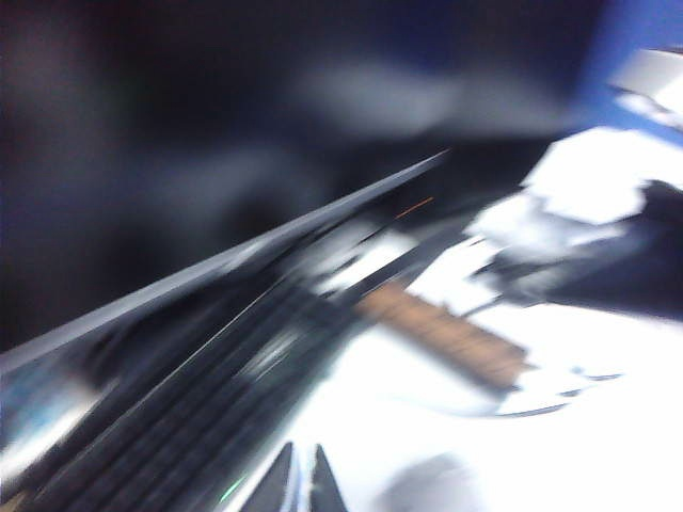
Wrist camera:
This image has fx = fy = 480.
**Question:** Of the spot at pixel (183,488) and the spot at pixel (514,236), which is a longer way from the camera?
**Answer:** the spot at pixel (514,236)

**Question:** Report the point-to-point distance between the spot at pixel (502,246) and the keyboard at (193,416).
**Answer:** 20.7 inches

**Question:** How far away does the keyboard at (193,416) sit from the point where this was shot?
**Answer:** 16.4 inches

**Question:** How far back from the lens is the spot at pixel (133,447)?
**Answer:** 15.3 inches

